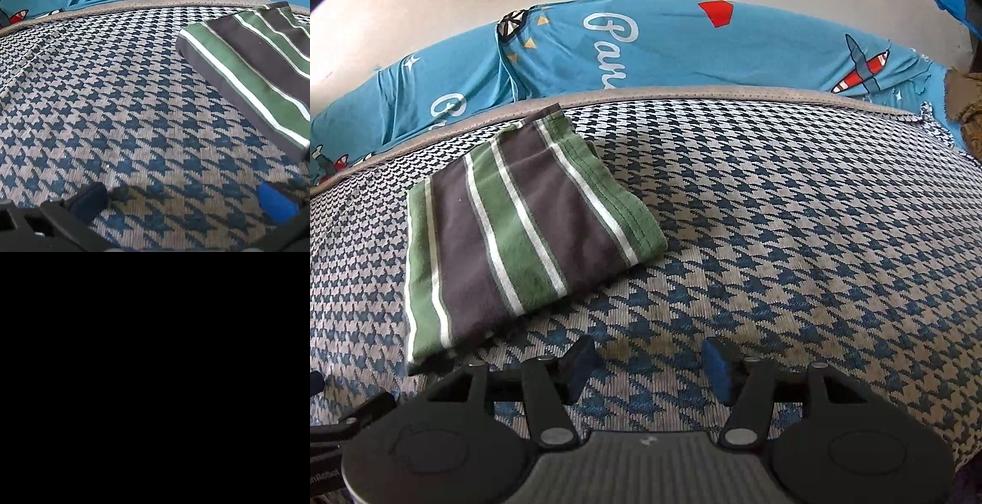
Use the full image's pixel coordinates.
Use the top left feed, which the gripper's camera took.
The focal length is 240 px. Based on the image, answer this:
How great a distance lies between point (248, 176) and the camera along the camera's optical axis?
150 mm

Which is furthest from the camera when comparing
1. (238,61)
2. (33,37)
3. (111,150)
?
(33,37)

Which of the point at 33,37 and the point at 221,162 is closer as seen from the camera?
the point at 221,162

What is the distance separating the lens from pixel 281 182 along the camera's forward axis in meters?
0.142

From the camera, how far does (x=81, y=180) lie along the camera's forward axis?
16.2cm

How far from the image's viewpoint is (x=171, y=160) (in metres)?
0.168

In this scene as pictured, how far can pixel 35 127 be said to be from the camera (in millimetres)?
210

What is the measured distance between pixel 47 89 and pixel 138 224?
0.203 metres

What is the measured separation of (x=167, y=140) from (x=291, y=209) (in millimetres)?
111

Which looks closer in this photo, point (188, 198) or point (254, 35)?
point (188, 198)

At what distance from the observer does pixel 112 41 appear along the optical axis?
33.4 centimetres

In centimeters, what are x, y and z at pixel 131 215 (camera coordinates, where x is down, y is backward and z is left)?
(5.5, -13.9, 1.6)

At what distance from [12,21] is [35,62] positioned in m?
0.321

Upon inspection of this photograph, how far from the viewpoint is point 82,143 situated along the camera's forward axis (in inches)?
7.41

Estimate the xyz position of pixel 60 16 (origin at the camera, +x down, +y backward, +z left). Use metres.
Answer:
(-0.234, -0.443, 0.209)

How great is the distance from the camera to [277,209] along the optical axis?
0.103 m
